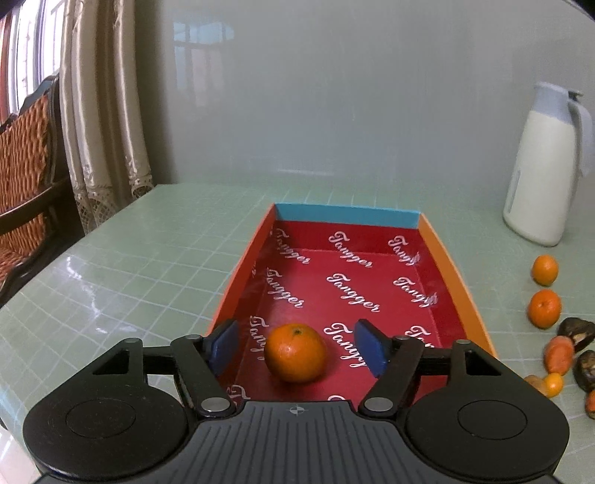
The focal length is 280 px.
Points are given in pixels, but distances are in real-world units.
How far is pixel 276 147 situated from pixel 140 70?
1.340ft

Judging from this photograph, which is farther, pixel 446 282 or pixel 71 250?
pixel 71 250

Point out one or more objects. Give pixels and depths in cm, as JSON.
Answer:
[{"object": "box", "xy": [461, 282], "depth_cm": 18.0}, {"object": "round orange mandarin", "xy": [296, 353], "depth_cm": 16.4}]

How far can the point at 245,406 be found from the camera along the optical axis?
0.061 meters

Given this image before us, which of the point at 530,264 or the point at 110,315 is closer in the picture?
the point at 110,315

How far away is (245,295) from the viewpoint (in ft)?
0.691

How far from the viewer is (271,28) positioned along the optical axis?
379 mm

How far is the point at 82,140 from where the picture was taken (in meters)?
0.427

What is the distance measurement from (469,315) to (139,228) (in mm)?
431

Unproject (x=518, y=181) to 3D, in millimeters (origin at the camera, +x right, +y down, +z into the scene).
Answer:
(357, -124, 331)

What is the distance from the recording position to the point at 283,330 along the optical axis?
0.174 metres

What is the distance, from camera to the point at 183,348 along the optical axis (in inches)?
3.49

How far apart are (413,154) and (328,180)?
16.8 centimetres

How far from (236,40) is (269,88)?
5.06 inches

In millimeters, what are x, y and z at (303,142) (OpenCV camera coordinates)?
(11, -215, 488)

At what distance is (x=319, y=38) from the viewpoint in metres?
0.374

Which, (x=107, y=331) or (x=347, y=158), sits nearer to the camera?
(x=107, y=331)

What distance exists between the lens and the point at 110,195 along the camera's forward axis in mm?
519
